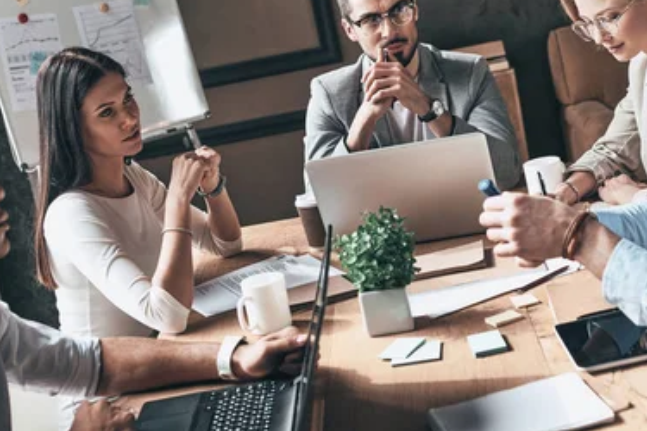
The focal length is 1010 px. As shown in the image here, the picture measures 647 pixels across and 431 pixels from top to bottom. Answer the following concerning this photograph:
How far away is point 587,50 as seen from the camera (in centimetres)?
415

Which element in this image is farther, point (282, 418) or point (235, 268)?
point (235, 268)

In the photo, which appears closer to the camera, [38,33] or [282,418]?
[282,418]

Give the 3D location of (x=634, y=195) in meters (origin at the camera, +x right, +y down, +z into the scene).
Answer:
(0.66, -0.04, 2.15)

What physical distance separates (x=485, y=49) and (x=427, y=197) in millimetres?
2124

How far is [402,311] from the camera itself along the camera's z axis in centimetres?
167

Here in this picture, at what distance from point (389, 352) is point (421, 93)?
110cm

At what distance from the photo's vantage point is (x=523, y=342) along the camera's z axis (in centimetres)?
154

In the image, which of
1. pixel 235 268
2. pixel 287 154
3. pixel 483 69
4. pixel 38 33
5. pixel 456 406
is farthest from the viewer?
pixel 287 154

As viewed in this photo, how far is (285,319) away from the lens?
1.79 meters

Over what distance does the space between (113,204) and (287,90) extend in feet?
6.42

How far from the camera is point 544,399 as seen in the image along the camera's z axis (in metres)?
1.32

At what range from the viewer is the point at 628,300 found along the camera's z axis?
54.6 inches

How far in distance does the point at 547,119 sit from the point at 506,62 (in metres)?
0.52

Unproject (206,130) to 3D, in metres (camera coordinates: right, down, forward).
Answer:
(-0.48, -0.35, 4.17)

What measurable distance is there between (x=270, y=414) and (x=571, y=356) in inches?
17.0

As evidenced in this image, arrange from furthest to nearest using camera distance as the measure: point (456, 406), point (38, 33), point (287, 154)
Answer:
point (287, 154)
point (38, 33)
point (456, 406)

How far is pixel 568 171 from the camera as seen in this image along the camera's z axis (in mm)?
2398

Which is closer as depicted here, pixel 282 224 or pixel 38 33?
pixel 282 224

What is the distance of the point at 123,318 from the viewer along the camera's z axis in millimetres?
2167

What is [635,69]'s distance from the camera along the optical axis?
7.92 ft

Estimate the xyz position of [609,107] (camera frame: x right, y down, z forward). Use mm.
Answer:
(1172, -441, 4134)

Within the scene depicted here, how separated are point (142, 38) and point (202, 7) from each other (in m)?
0.44
